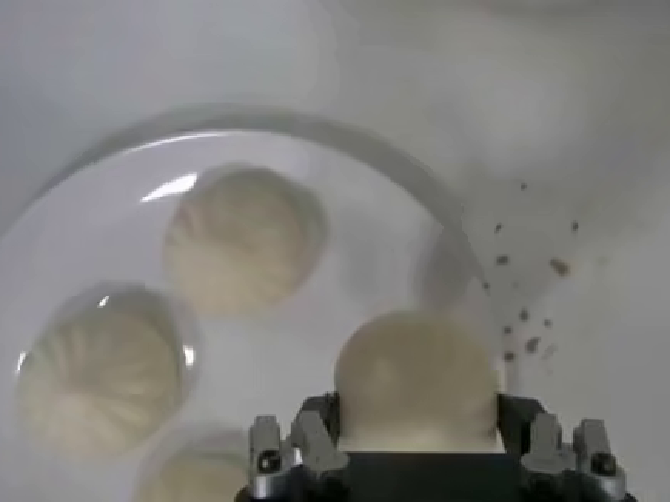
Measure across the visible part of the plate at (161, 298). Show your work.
True size ≈ 18.0 cm
Endpoints: (87, 165), (242, 442)
Size in pixels = √((242 - 87)² + (442 - 165)²) = 317 px
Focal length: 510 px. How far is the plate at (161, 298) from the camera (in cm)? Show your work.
Depth = focal length · true size / size in pixels = 510 · 18.0 / 317 = 29.0 cm
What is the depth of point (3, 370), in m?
0.28
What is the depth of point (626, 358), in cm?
35.7
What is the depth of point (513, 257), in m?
0.34
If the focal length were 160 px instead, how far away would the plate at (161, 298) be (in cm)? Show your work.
Depth = focal length · true size / size in pixels = 160 · 18.0 / 317 = 9.1 cm
